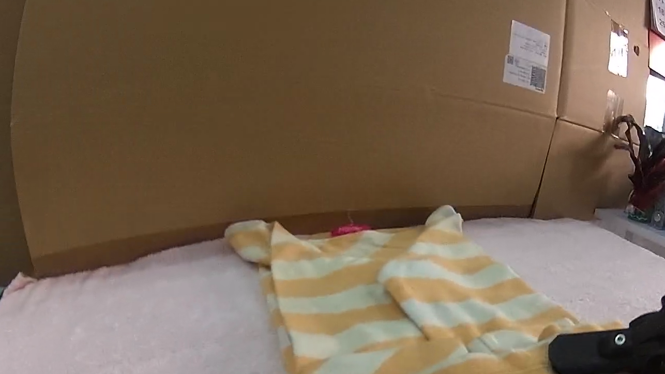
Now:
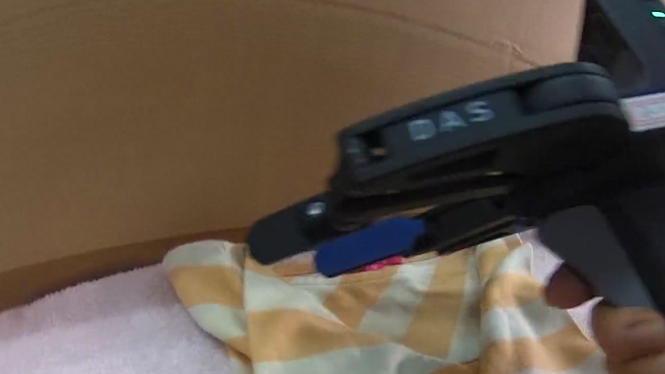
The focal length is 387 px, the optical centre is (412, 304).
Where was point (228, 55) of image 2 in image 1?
[257, 117]
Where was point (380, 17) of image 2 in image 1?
[337, 87]
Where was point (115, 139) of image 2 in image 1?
[198, 162]
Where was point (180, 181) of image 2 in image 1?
[235, 187]
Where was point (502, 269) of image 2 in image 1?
[437, 229]
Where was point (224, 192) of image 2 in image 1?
[261, 194]
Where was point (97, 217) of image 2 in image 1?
[186, 207]
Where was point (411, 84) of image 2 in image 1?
[364, 123]
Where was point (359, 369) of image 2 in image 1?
[326, 267]
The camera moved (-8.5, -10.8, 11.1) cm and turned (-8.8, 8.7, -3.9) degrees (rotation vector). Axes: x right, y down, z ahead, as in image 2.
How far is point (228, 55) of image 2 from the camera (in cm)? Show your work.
Match in image 1: (257, 117)
Lens distortion: too large to triangulate
Depth by eye: about 13.9 cm
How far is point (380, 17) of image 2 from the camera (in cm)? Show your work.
Match in image 1: (337, 87)
Lens distortion: too large to triangulate
Depth by eye: about 16.3 cm
